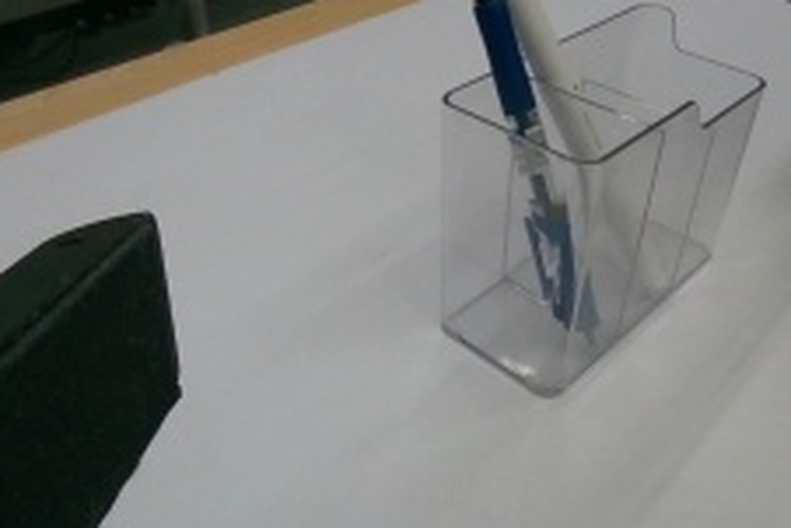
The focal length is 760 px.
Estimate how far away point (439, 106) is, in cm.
45.9
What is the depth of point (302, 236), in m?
0.358
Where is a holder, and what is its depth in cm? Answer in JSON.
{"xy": [624, 190], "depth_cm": 24.0}
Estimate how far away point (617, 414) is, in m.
0.280
